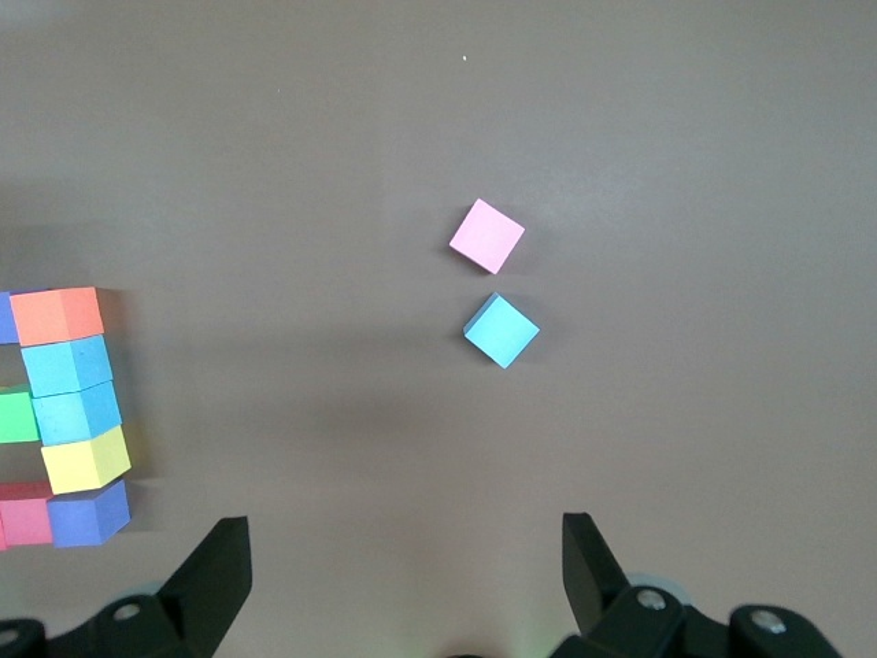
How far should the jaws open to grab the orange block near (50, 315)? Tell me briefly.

Close to 5.6 cm.

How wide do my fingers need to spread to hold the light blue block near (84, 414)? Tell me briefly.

Best guess: 5.9 cm.

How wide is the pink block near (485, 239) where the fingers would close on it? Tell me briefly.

Maybe 6.0 cm.

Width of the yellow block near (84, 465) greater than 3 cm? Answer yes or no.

Yes.

